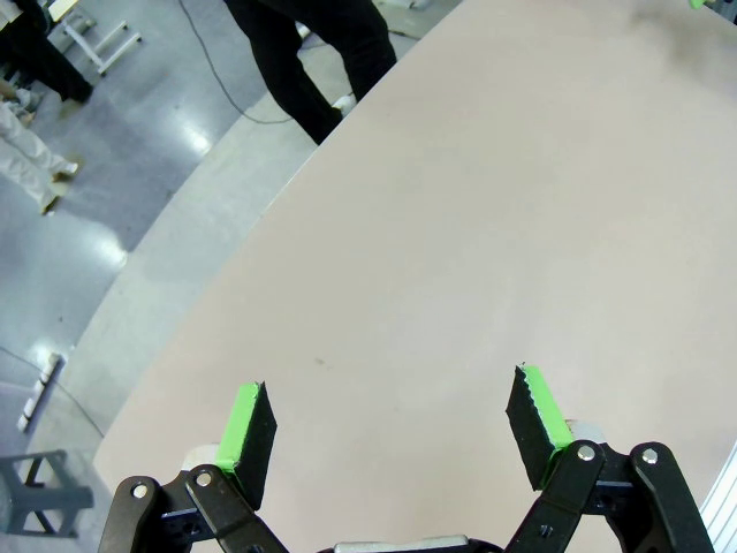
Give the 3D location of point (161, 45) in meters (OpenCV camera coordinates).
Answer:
(-1.396, -1.603, 2.264)

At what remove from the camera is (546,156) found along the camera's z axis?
1.429 ft

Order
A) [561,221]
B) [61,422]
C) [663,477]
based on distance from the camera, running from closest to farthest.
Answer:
[663,477], [561,221], [61,422]

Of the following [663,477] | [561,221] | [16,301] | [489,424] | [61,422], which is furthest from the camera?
[16,301]

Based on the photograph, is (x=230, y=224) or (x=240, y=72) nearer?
(x=230, y=224)

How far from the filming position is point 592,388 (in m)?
0.353

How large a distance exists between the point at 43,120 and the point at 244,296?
3.449 metres

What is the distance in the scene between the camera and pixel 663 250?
374mm

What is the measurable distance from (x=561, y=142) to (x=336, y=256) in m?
0.295

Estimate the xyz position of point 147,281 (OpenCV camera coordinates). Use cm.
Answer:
(-95.4, -0.4, 164.0)

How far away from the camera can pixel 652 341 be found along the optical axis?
1.152ft

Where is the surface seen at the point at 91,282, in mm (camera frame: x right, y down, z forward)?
(-1351, 1, 1733)

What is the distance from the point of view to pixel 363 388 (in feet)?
1.316

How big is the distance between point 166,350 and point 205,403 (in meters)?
0.087

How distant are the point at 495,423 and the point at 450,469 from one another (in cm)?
6.0

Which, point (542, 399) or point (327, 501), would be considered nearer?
point (542, 399)

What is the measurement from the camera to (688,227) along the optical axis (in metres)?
0.373

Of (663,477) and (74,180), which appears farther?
(74,180)

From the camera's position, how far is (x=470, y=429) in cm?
36.8

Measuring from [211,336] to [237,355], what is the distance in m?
0.043

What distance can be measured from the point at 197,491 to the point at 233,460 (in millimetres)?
15

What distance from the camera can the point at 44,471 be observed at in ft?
4.597

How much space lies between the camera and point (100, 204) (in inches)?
74.22
